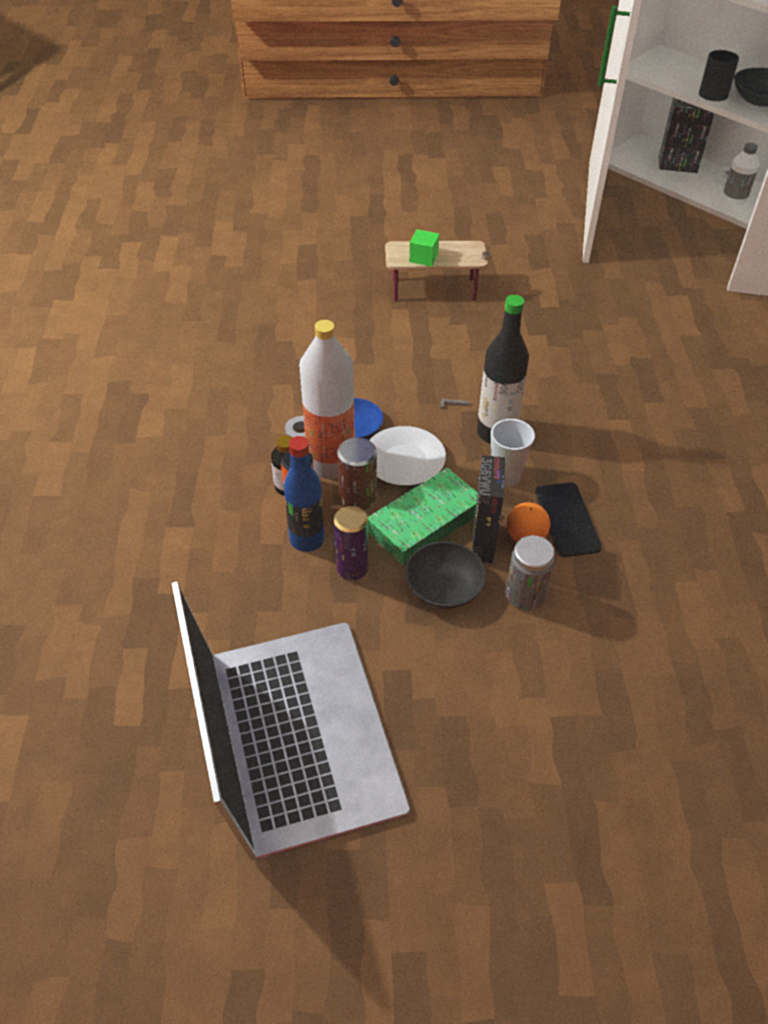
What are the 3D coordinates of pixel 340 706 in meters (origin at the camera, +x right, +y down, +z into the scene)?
(-0.064, 0.286, 1.384)

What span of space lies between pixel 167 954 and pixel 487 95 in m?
2.320

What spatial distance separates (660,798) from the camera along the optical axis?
130.8cm

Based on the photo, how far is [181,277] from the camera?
2.086 metres

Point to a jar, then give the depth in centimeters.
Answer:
(530, 572), 143.4 centimeters

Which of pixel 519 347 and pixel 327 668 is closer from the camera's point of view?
pixel 327 668

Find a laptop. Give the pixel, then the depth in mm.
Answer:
[291, 738], 1349 mm

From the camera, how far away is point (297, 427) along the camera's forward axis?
1.774 meters

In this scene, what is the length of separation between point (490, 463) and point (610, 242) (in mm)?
956

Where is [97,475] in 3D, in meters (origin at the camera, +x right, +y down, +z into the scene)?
(-0.517, -0.066, 1.697)

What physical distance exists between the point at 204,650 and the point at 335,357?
0.508m

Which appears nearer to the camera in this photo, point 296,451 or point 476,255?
point 296,451

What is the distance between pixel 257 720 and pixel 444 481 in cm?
53.6

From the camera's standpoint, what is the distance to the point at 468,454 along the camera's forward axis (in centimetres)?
173.7

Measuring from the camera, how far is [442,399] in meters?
1.823

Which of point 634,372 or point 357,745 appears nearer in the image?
point 357,745

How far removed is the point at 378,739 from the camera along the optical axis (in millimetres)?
1350

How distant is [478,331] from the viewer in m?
1.970

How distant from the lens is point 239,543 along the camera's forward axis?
159.7 centimetres
